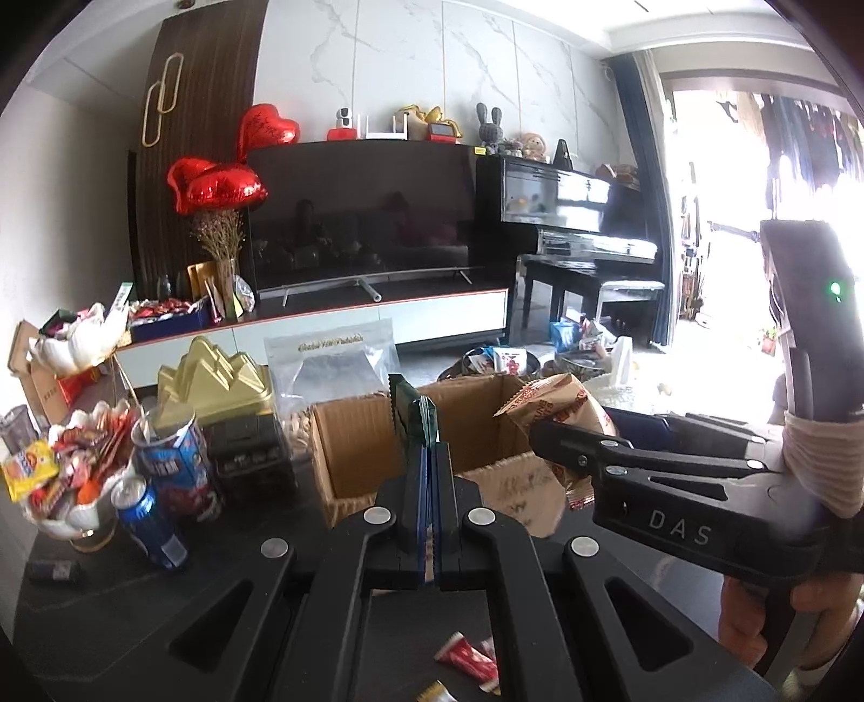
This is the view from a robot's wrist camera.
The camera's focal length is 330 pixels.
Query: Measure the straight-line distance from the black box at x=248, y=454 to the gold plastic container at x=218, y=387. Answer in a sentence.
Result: The straight-line distance between the black box at x=248, y=454 and the gold plastic container at x=218, y=387 is 11.5 centimeters.
